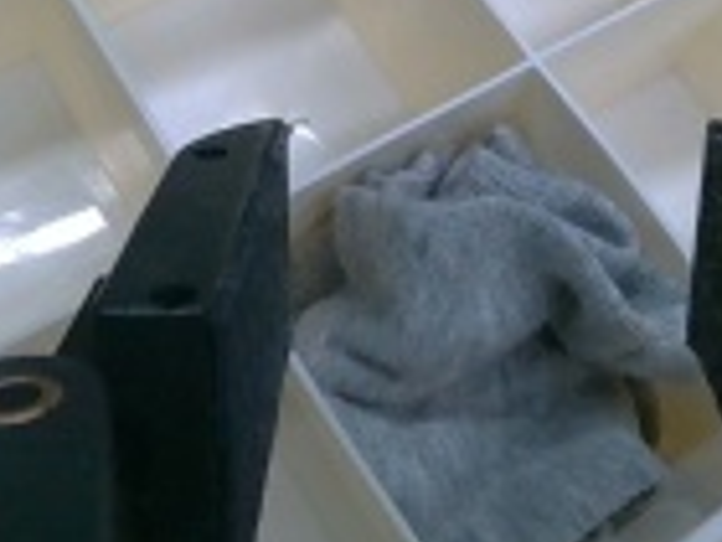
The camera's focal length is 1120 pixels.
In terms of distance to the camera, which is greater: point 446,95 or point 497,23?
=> point 446,95
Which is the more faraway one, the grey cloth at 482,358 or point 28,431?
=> grey cloth at 482,358
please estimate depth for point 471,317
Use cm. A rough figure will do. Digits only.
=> 16
